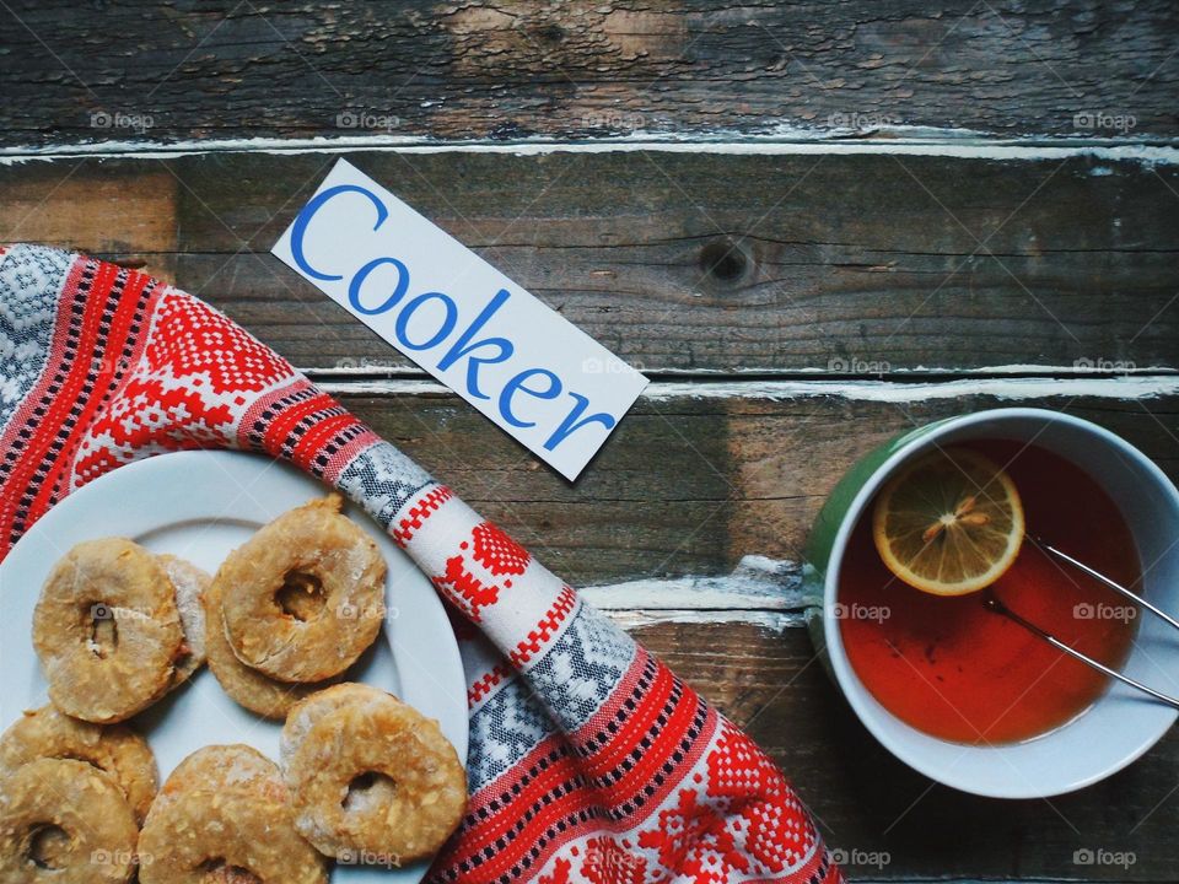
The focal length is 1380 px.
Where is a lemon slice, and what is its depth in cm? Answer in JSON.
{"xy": [948, 522], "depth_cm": 43.9}
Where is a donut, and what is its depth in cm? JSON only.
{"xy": [107, 631], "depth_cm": 46.6}
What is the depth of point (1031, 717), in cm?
45.0
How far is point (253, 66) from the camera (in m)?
0.512
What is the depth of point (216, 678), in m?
0.464
